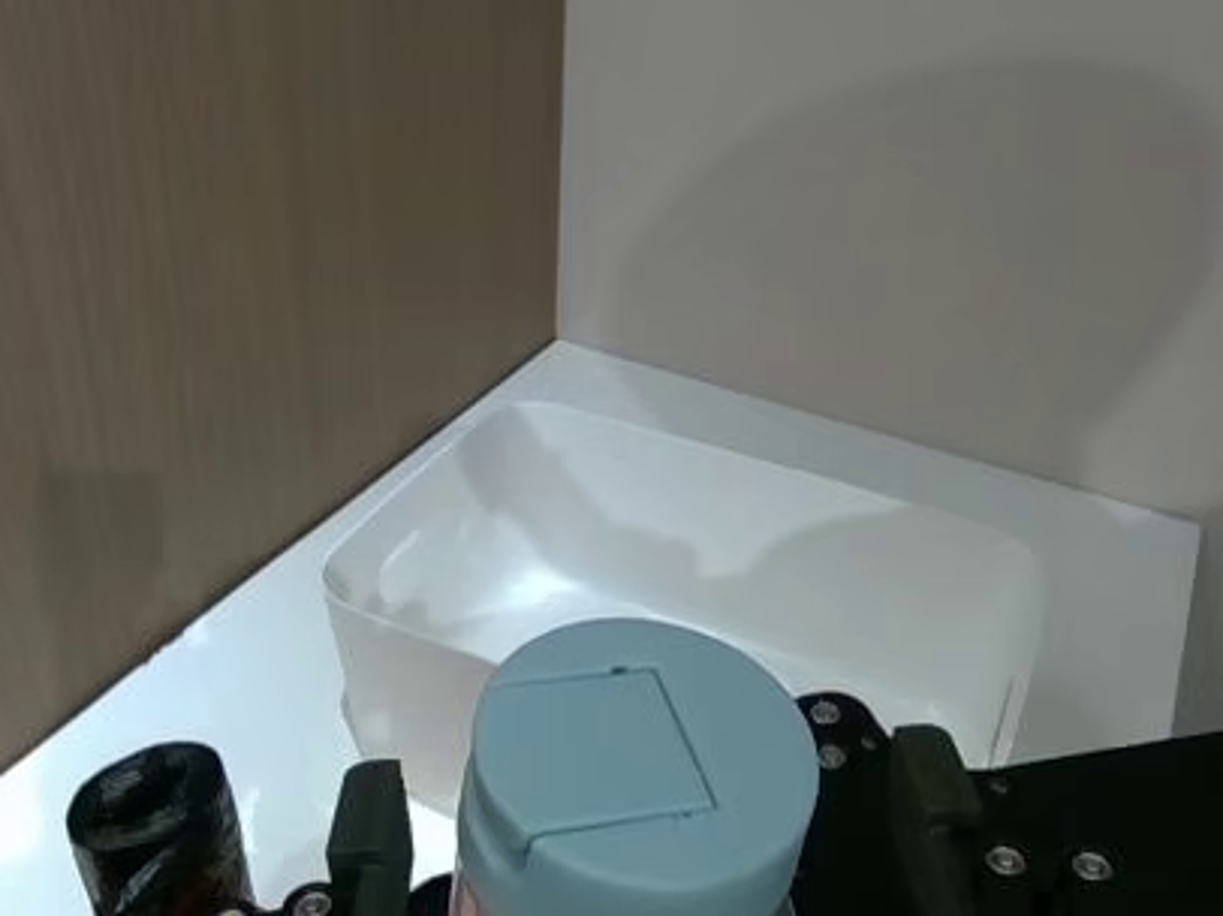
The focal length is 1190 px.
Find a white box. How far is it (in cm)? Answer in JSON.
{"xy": [688, 561], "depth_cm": 66.4}
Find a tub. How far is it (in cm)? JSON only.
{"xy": [628, 818], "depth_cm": 16.4}
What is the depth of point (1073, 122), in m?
0.720
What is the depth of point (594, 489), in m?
0.668
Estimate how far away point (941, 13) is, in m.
0.730
